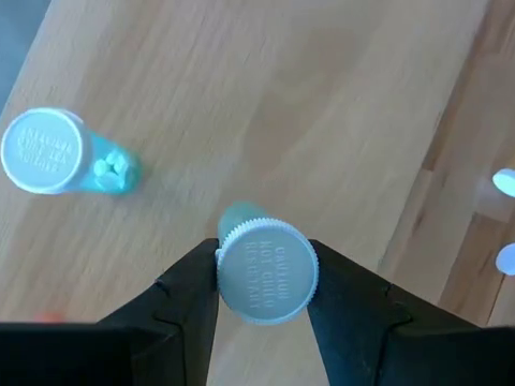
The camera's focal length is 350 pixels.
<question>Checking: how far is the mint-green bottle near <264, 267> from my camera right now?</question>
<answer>Approx. 8.8 cm.</answer>
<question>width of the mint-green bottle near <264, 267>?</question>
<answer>Approx. 2.8 cm.</answer>
